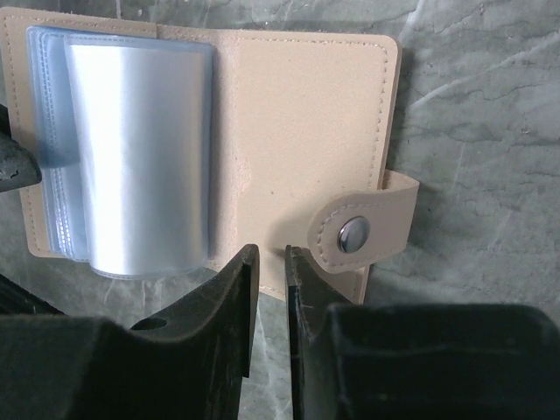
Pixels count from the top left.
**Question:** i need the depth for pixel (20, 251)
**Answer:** In camera coordinates, pixel (20, 251) has a depth of 304 millimetres.

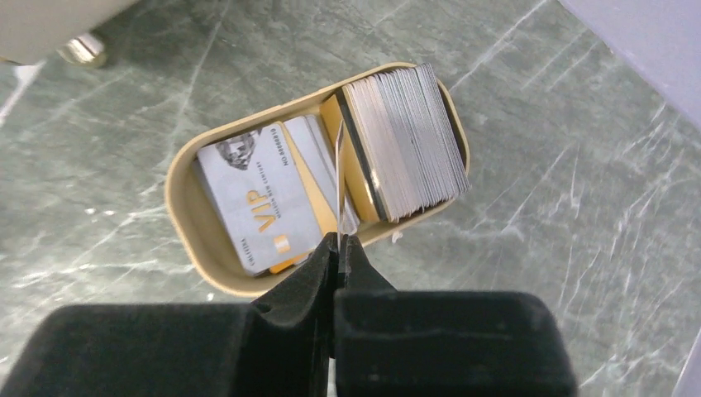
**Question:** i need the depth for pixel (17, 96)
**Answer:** In camera coordinates, pixel (17, 96) has a depth of 216 millimetres.

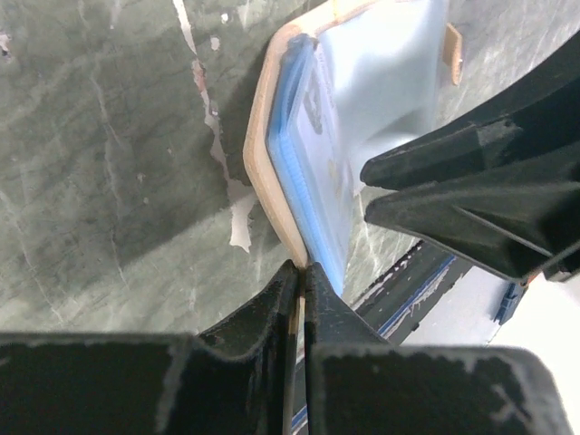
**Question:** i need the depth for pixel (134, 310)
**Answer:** In camera coordinates, pixel (134, 310) has a depth of 158 millimetres.

